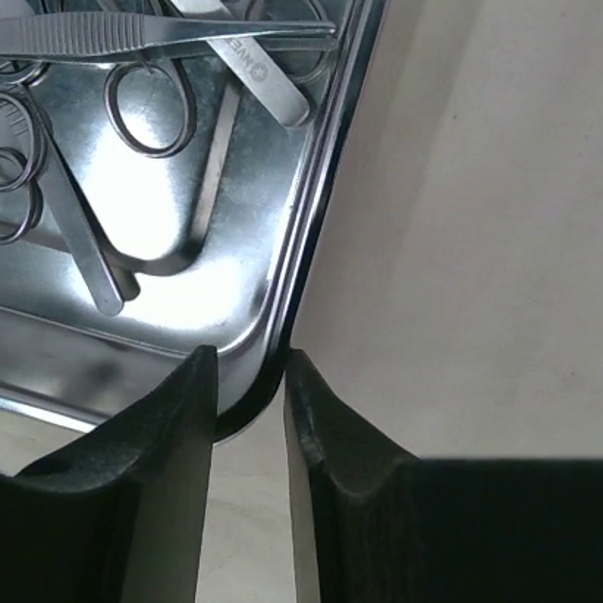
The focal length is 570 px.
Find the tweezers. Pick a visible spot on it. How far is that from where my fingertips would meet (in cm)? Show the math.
Where the fingertips would meet: pixel (249, 365), depth ≈ 14.9 cm
Tweezers: pixel (62, 37), depth ≈ 15.3 cm
Forward = object depth − fingertip depth = 15.3 − 14.9 = 0.4 cm
Right of the fingertips ≈ -5.1 cm
Down from the fingertips ≈ -8.8 cm
Distance = √(forward² + right² + down²) = √(0.4² + (-5.1)² + (-8.8)²) = 10.2 cm
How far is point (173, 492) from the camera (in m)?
0.09
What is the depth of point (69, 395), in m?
0.18
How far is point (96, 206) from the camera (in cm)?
17.3
